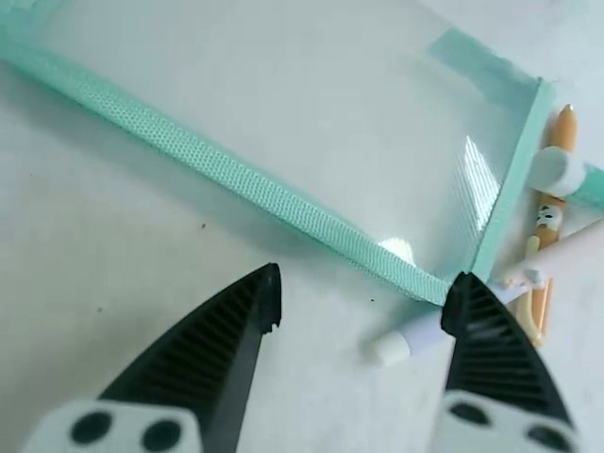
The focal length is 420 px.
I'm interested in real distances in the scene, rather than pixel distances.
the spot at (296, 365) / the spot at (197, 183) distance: 8.4 centimeters
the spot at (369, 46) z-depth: 22.4 centimeters
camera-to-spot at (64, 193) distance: 16.3 centimeters
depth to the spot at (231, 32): 20.5 centimeters
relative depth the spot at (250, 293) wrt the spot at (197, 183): -6.0 centimeters
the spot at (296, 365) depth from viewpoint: 16.6 centimeters
